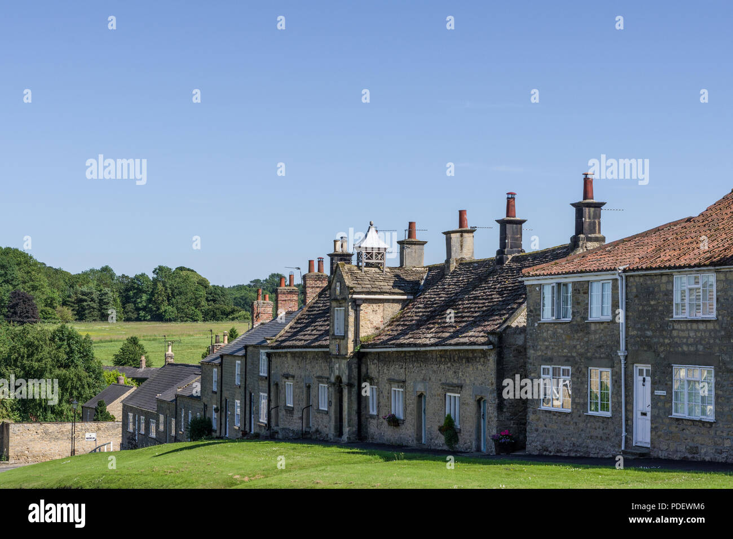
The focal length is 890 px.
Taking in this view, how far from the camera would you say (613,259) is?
30.9 m

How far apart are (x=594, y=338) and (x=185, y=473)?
1507 centimetres

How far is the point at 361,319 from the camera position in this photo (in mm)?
43625

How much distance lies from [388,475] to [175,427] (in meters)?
46.7

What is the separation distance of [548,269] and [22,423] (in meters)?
57.1

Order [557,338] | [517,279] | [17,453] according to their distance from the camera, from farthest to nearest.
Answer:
[17,453], [517,279], [557,338]

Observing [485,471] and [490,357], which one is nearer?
[485,471]

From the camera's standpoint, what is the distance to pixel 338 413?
4472 centimetres

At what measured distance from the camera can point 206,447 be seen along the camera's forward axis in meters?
41.9

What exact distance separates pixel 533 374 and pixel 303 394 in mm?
19046

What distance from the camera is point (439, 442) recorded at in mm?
37031

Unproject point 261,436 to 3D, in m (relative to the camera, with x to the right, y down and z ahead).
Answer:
(-6.29, 10.02, 53.75)

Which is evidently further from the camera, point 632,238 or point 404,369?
point 404,369

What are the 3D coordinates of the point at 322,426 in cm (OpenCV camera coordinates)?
(-232, 823, 4688)

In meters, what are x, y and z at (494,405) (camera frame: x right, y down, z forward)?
(4.78, 5.09, 33.44)

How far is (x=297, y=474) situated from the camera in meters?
28.5

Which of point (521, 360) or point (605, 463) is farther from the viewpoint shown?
point (521, 360)

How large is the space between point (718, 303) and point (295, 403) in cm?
2860

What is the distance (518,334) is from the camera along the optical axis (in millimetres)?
33969

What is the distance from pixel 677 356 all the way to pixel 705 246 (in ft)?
11.5

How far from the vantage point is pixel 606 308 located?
3011cm

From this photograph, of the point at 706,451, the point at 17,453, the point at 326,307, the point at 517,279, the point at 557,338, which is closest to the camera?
the point at 706,451
